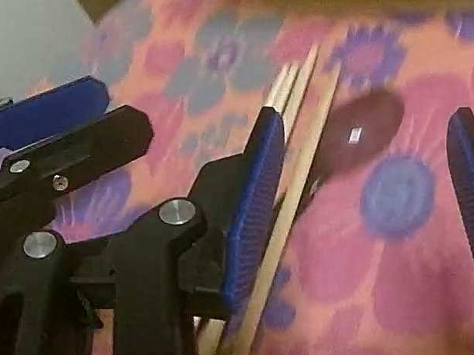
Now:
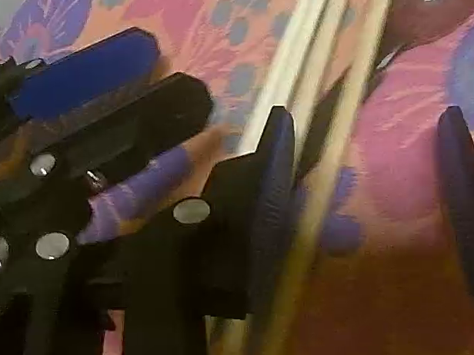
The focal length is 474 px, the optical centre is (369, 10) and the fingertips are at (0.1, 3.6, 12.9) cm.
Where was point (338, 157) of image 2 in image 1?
[276, 259]
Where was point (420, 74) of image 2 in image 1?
[340, 196]
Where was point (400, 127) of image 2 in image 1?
[326, 235]
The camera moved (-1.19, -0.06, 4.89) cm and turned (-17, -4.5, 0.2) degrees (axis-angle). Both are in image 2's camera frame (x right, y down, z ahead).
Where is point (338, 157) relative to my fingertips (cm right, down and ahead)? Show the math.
Match in image 1: (276, 259)
Lens distortion: too large to triangulate
Depth by eye ≈ 14.0 cm
Right of the camera ≈ -1.0 cm
Down from the camera ≈ 4.5 cm
Offset = (right, down, depth) - fingertips = (-1.0, 4.5, 14.0) - (0.1, 3.6, 12.9) = (-1.1, 0.9, 1.1) cm
Between the fingers? maybe
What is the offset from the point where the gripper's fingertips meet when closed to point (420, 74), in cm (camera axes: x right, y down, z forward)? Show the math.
Match in image 1: (340, 196)
Lens distortion: large, but it has little effect on this depth
With the camera's turn undone = (340, 196) rotated by (17, 4.5, -0.2) degrees = (379, 46)
Parallax in x = 379 - 420 = -41 px
Pixels from centre = 379 - 369 = 10 px
Depth = (focal length * move right - pixels from centre * move ahead) / parallax = (474 * (-1.19) - 10 * 4.89) / (-41) = (-564.06 - 48.9) / (-41) = -612.96 / (-41) = 15.0 cm
Right of the camera = (x - centre x) * depth / focal length = (420 - 369) * 15.0 / 474 = 1.6 cm
Down from the camera = (y - centre y) * depth / focal length = (74 - 10) * 15.0 / 474 = 2.0 cm
Offset = (right, down, depth) - fingertips = (1.6, 2.0, 15.0) - (0.1, 3.6, 12.9) = (1.5, -1.6, 2.1) cm
Between the fingers? no
